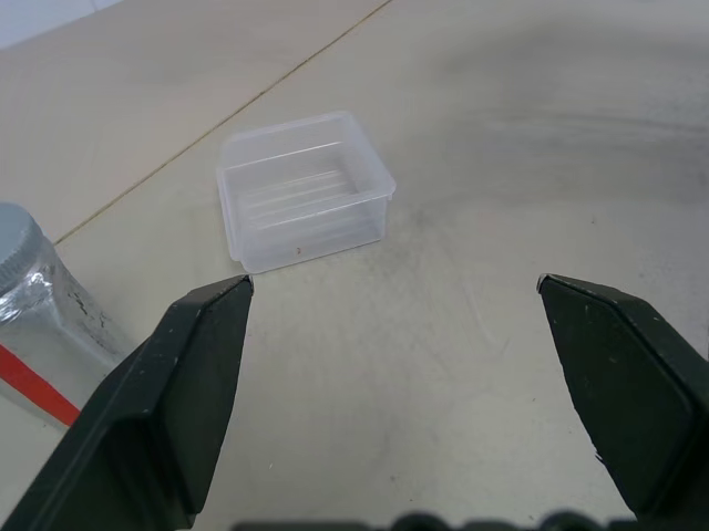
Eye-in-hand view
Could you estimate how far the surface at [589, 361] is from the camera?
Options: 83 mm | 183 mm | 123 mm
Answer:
83 mm
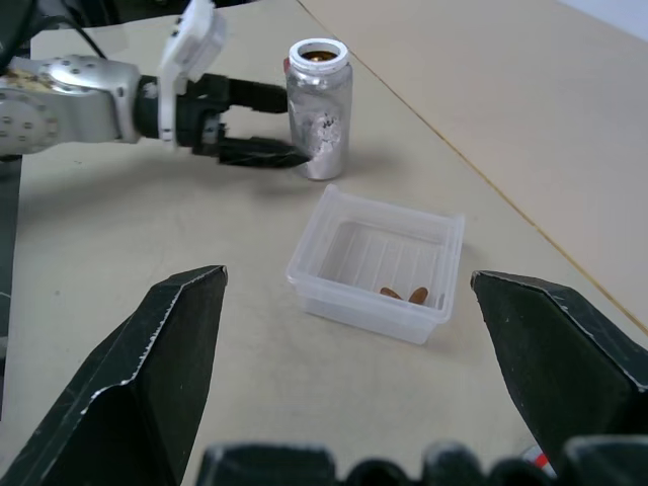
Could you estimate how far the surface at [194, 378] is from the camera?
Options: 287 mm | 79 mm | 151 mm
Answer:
79 mm
